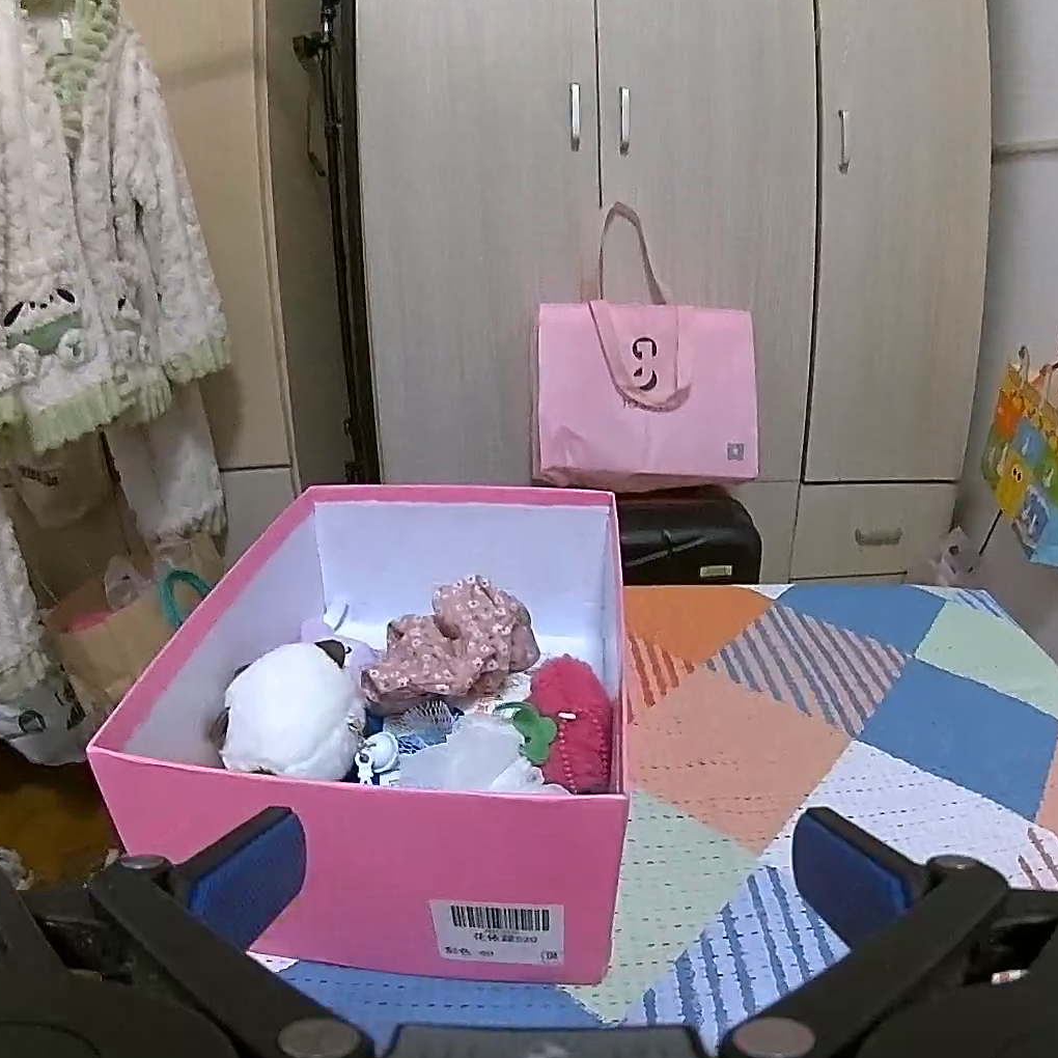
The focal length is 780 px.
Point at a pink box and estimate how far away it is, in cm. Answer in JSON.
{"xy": [390, 857], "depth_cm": 25.9}
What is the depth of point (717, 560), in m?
1.050
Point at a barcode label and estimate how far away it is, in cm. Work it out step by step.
Position in the image: (471, 933)
Opposite edges: (434, 930), (563, 936)
Size in pixels = sqrt((563 - 434)^2 + (936 - 930)^2) = 129 px
Physical size: about 4.9 cm
Depth = focal length * physical size / size in pixels = 780 * 4.9 / 129 = 29.6 cm
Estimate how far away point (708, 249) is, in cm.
104.3
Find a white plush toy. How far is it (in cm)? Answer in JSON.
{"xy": [293, 707], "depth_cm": 34.9}
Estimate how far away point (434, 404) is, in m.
1.127
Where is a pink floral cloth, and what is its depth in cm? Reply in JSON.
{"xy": [477, 637], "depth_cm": 38.2}
